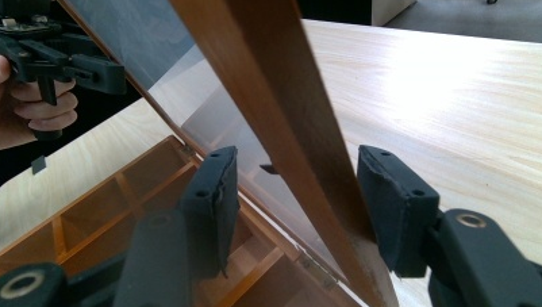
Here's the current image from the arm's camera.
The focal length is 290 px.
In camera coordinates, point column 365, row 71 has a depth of 38.3 centimetres.
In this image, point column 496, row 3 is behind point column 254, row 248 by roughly 158.1 centimetres.
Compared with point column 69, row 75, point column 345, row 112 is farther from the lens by 11.7 centimetres.
